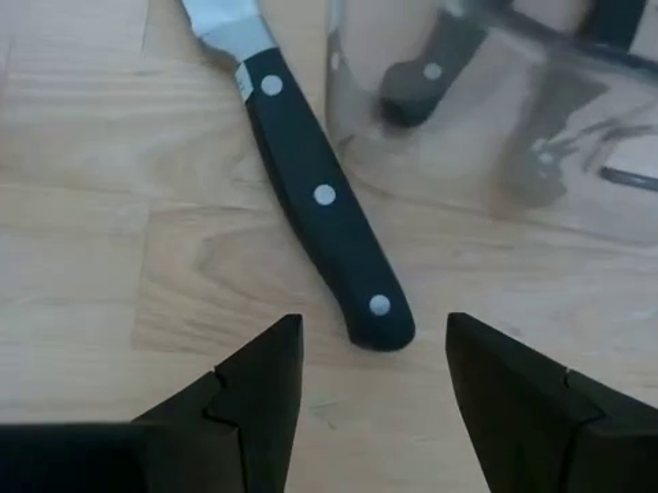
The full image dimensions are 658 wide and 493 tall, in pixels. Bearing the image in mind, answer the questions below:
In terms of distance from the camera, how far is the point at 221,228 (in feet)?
0.471

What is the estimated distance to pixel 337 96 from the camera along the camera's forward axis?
0.491ft

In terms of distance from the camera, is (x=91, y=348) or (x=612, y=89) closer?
(x=91, y=348)

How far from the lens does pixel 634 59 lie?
16.1 centimetres

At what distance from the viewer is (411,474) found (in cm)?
14.4

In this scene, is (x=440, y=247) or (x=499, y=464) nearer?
(x=499, y=464)

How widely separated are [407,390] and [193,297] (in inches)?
2.98

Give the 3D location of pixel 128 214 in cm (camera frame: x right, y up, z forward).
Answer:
(-6.4, 1.0, 14.1)

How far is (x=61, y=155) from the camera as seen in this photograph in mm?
140

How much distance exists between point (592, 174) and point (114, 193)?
163mm

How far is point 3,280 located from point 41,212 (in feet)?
0.077

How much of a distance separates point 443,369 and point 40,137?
150 millimetres

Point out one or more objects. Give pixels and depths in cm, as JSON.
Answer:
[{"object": "black-handled knife", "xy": [321, 199], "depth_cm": 13.8}, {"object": "desk", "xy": [40, 260], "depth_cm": 13.8}]

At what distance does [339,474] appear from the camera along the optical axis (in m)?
0.142

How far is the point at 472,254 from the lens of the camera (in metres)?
0.151

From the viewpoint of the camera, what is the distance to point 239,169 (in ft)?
0.476

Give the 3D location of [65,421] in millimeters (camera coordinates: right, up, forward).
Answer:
(-81, -54, 135)

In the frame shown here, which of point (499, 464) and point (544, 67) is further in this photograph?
point (544, 67)
